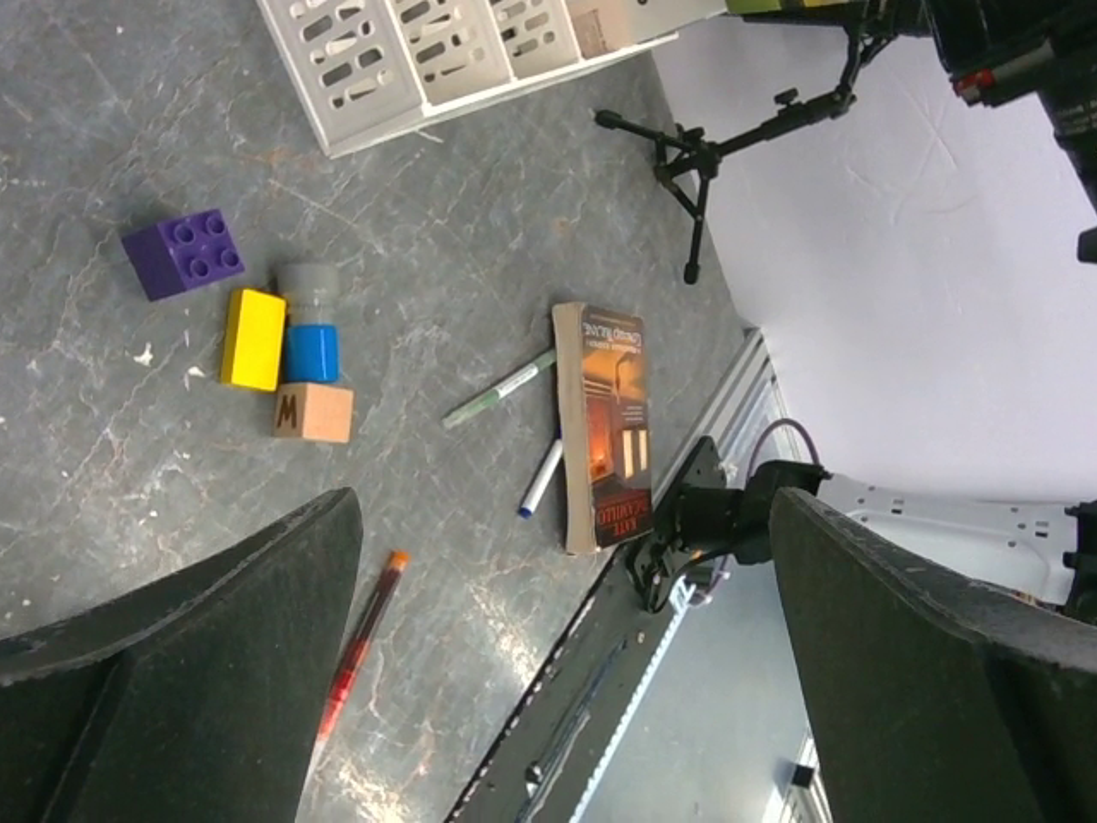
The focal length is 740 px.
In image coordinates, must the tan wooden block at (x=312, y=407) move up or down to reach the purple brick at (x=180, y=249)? up
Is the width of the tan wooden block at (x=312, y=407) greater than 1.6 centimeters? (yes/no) yes
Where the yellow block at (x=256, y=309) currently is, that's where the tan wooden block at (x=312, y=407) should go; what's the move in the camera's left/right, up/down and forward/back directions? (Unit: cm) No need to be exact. 3 to the left; 5 up; 1 back
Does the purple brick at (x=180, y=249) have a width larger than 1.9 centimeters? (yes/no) yes
